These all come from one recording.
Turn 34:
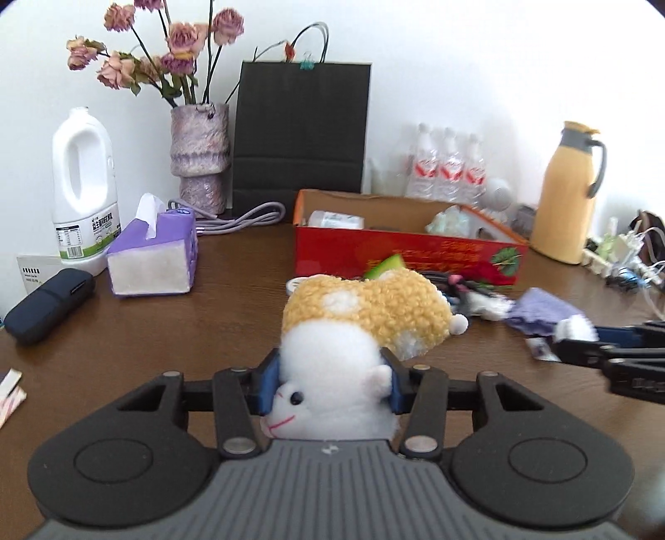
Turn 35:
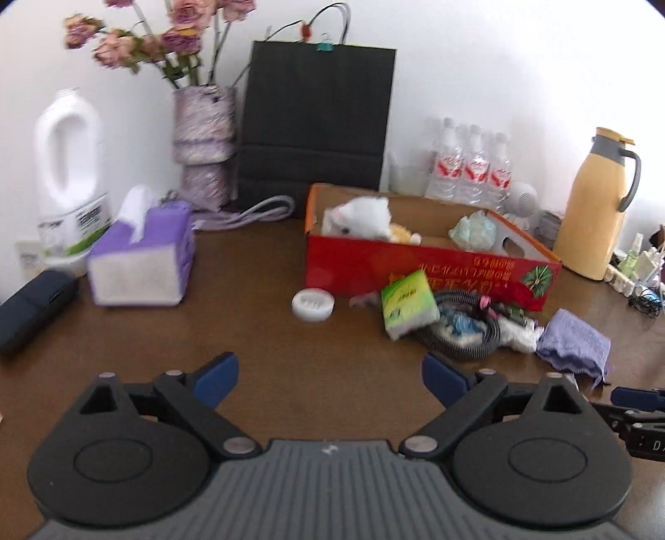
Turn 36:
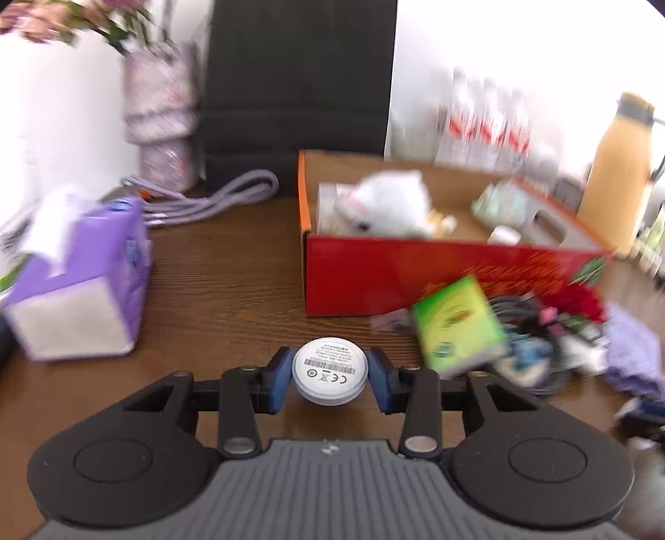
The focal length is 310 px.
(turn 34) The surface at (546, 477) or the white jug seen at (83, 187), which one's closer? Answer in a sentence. The white jug seen at (83, 187) and the surface at (546, 477) differ in depth, and the closer of them is the surface at (546, 477).
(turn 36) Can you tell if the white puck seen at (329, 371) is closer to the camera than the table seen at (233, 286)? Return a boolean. true
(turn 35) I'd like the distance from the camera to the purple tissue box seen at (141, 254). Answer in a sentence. Seen from the camera, the purple tissue box seen at (141, 254) lies at a depth of 247 mm.
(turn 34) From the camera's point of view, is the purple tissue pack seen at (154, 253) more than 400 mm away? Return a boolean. false
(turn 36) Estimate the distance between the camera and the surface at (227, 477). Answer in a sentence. The z-distance from the camera to the surface at (227, 477) is 48 mm.
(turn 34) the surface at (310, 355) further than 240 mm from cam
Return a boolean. false
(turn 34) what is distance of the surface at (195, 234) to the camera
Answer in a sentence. The surface at (195, 234) lies at roughly 393 mm from the camera.
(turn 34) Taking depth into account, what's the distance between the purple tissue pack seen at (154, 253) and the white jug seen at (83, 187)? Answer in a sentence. The Euclidean distance from the purple tissue pack seen at (154, 253) to the white jug seen at (83, 187) measures 194 mm.
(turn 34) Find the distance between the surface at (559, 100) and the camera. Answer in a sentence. The surface at (559, 100) is at a depth of 569 mm.
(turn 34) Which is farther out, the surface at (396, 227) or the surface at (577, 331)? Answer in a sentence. When the surface at (396, 227) and the surface at (577, 331) are compared by camera distance, the farther is the surface at (396, 227).
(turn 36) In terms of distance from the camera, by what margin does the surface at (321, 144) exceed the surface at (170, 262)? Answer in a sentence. The extra depth of the surface at (321, 144) over the surface at (170, 262) is 117 mm.
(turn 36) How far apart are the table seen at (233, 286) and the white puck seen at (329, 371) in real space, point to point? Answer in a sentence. As the crow flies, the table seen at (233, 286) to the white puck seen at (329, 371) is 154 mm.
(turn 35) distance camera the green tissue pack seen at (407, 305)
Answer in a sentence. The camera sees the green tissue pack seen at (407, 305) at a depth of 273 mm.
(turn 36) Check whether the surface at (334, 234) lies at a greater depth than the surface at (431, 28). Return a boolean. false
